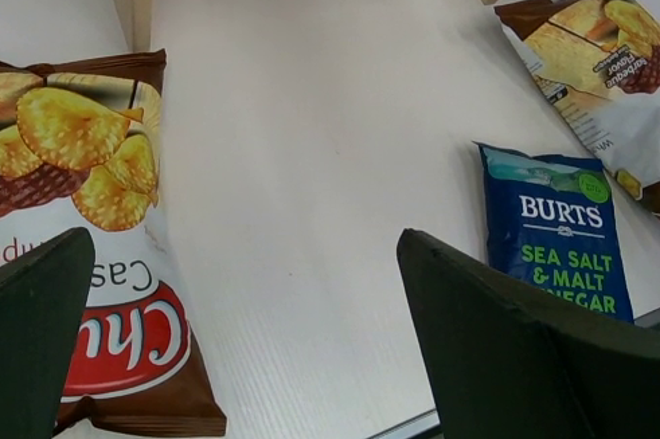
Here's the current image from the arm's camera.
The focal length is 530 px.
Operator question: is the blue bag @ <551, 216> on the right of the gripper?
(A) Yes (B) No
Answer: A
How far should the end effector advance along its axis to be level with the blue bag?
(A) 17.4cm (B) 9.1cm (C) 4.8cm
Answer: A
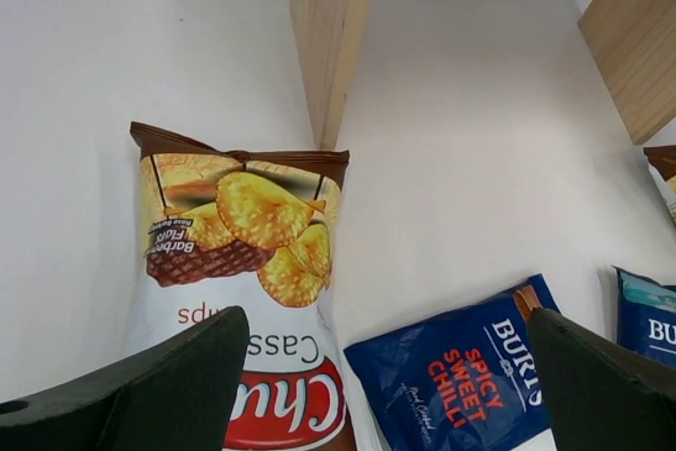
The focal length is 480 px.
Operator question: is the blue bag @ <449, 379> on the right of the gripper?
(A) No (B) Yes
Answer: B
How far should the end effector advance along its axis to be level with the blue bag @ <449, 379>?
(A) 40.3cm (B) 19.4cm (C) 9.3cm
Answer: C
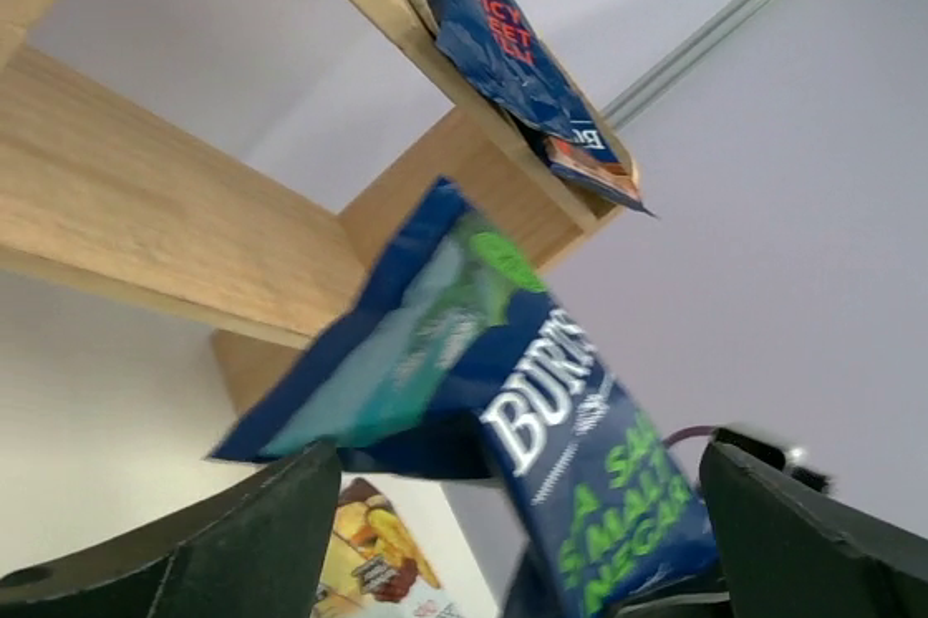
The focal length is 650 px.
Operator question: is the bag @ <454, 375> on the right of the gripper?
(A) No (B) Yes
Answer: A
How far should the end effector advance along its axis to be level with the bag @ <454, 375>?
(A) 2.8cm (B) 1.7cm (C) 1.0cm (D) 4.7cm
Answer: A
